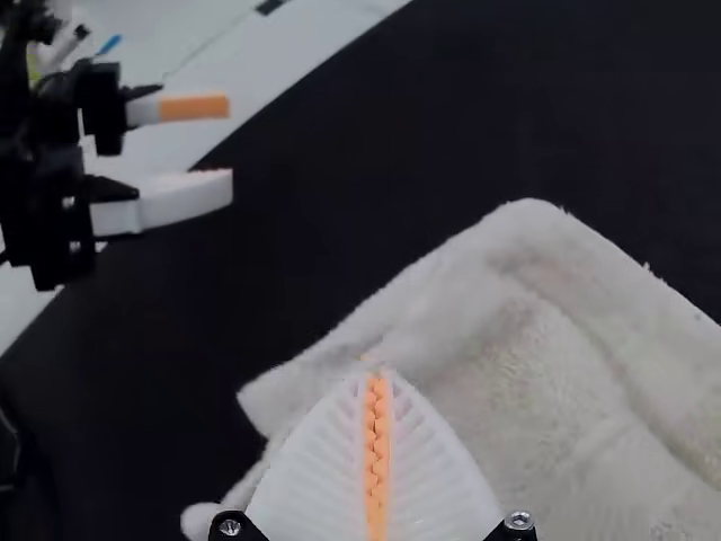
[request] Depth to the towel seen at (x=563, y=361), please. Reply in plain English.
[reply] Around 8.0 in.
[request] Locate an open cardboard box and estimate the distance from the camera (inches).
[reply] I can't answer that: there isn't an open cardboard box in the photo.
[request] Compare the depth of point (x=185, y=316) and point (x=658, y=73). Which is farther? Reply in plain English.
[reply] Point (x=185, y=316) is further away.
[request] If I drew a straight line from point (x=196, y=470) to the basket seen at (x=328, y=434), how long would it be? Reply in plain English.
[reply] I don't see the basket anywhere in the frame.
